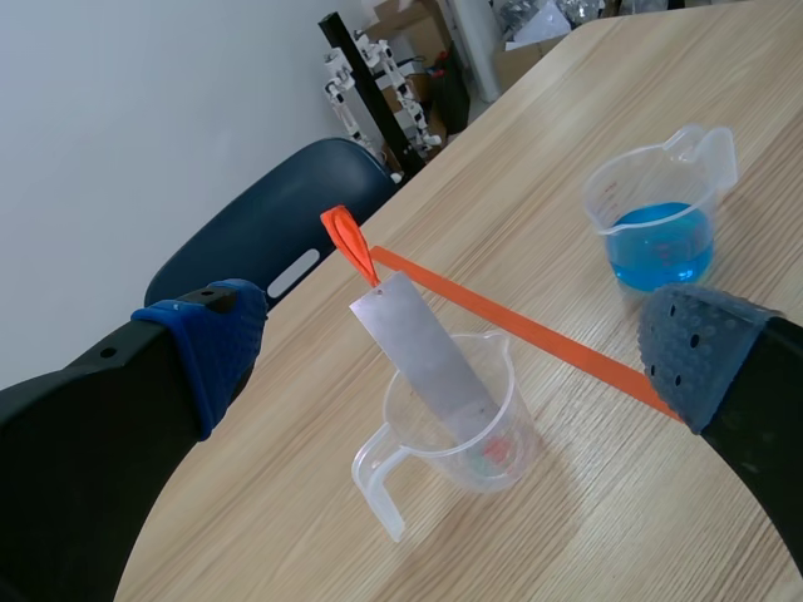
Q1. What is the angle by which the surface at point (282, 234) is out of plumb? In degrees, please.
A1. 19

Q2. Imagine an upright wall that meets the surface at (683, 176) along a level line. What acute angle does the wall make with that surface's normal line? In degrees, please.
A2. 84

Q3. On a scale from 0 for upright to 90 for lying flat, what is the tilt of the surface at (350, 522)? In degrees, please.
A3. 90

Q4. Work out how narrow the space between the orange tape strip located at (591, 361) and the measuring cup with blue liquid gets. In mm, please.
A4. 55

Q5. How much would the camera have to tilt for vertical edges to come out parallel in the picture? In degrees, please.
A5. 38

